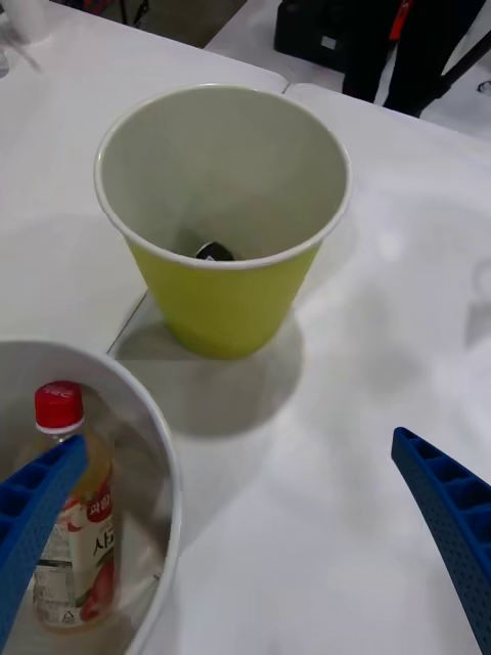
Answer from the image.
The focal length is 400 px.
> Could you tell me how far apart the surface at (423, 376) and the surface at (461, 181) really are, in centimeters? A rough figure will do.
~36 centimetres
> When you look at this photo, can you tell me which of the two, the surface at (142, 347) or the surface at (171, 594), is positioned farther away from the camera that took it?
the surface at (142, 347)
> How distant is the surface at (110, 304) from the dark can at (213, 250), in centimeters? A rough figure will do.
~15 centimetres
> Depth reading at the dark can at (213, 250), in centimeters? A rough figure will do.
~50 centimetres
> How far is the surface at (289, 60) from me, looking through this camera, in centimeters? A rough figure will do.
~220 centimetres
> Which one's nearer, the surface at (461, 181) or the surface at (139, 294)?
the surface at (139, 294)
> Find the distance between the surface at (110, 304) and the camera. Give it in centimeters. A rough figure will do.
~52 centimetres
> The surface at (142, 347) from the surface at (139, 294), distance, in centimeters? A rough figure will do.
~8 centimetres
